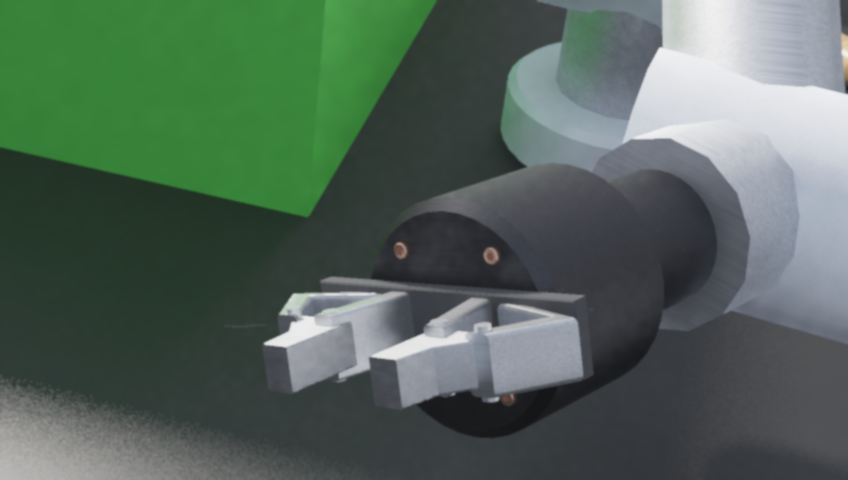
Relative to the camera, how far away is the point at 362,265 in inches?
27.80

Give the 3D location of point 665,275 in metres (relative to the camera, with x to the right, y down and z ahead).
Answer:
(0.078, 0.011, 0.496)

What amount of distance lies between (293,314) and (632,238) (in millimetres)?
104

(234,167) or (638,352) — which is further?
(234,167)

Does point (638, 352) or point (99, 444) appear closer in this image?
point (638, 352)

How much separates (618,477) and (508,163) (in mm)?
236

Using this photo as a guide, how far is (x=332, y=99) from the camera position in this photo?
72.9 cm

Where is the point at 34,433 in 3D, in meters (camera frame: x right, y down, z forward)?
(-0.149, 0.074, 0.589)

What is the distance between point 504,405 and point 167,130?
33.1 cm

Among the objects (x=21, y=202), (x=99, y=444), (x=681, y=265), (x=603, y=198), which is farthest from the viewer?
(x=21, y=202)

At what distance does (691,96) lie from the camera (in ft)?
1.84

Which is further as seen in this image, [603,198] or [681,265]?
[681,265]

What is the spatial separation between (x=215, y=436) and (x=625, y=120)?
0.29 metres

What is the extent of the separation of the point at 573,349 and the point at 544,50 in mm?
445

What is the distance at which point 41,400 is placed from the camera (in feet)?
1.99

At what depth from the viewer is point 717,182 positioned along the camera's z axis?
51.7cm

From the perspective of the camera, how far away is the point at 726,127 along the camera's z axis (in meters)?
0.55

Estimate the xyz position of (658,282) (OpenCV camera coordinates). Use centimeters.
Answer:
(7.1, 1.3, 46.8)

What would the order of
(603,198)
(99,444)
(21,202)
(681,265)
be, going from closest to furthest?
1. (603,198)
2. (681,265)
3. (99,444)
4. (21,202)

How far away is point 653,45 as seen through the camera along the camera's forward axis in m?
0.75

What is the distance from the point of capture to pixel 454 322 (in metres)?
0.42

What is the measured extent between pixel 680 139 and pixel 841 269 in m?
0.08

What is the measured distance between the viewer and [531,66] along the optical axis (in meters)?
0.81
